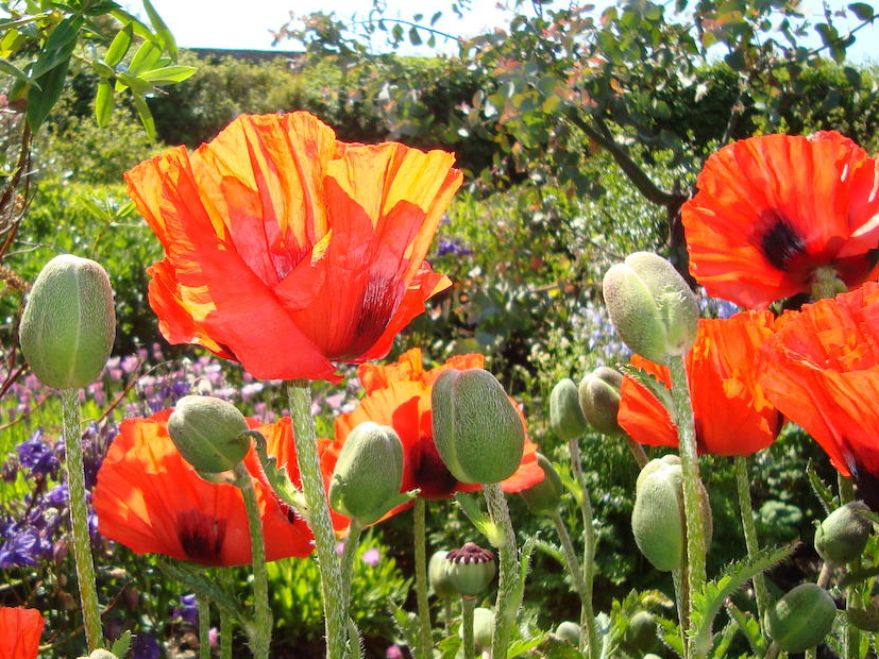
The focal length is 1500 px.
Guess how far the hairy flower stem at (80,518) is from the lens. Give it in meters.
roughly 0.493 m

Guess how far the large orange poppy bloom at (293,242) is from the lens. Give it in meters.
roughly 0.510 m

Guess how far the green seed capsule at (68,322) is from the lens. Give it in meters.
roughly 0.490 m

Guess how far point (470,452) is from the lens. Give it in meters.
roughly 0.522 m

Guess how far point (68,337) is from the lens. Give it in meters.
roughly 0.489 m

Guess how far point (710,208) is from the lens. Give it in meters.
roughly 0.699 m

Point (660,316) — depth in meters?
roughly 0.532 m

